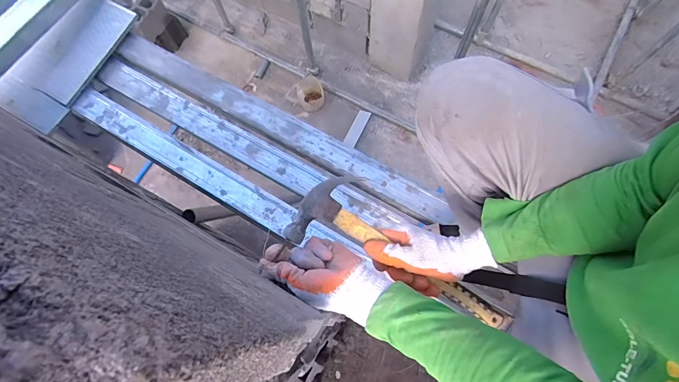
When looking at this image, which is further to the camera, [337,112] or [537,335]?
[337,112]

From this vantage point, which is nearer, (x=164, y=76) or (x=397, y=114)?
(x=164, y=76)

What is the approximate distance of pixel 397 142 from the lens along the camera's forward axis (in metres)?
2.262

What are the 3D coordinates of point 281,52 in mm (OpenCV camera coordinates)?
(-400, -951, 2417)

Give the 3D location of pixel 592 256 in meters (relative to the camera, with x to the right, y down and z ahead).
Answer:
(0.300, 0.077, 0.418)

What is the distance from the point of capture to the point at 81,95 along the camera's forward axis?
936mm

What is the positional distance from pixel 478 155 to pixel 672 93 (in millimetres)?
2489

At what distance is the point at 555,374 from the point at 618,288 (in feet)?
0.367

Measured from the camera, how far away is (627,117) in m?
2.079

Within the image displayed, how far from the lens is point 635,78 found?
6.840ft

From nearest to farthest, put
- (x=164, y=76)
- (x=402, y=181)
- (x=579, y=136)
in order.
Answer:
(x=579, y=136) < (x=402, y=181) < (x=164, y=76)

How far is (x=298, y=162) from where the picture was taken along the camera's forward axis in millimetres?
870

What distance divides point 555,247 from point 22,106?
3.982ft

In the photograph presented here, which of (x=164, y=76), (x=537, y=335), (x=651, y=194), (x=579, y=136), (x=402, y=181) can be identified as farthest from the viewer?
(x=164, y=76)

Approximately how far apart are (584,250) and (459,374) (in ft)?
0.681

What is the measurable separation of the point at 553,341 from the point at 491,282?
0.098 m

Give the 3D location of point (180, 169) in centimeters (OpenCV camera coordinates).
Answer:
(-39.2, -5.4, 86.7)

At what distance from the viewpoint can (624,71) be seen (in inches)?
82.05

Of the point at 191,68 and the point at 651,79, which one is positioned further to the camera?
the point at 651,79

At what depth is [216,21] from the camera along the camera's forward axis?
240.0 centimetres

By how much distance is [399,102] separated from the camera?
229.3 centimetres

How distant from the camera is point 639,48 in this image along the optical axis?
215.7 centimetres

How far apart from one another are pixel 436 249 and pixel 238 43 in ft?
7.813
